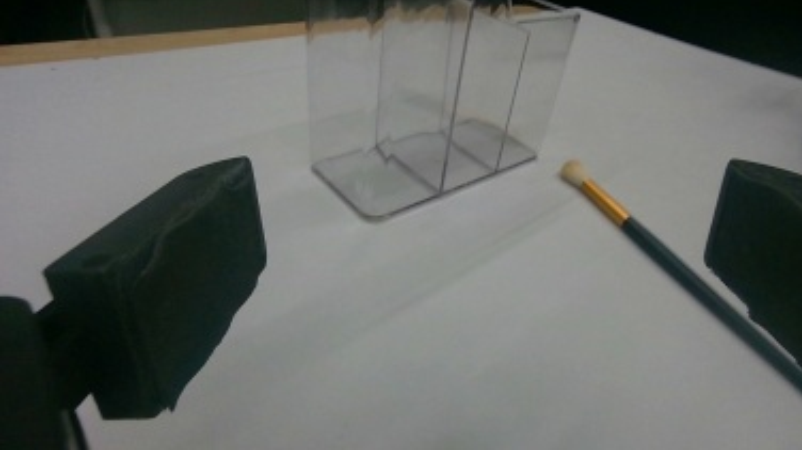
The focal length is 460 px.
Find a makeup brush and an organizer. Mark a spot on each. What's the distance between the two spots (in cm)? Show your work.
Makeup brush: pixel (572, 171), depth ≈ 26.6 cm
Organizer: pixel (438, 47), depth ≈ 18.3 cm
Difference across the image ≈ 8.7 cm
Depth difference = 26.6 - 18.3 = 8.3 cm
Total distance = sqrt(difference across the image^2 + depth difference^2) = sqrt(8.7^2 + 8.3^2) = 12.0 cm
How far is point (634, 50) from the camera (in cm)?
53.9
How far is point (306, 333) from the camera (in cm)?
15.9
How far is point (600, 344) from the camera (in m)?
0.174
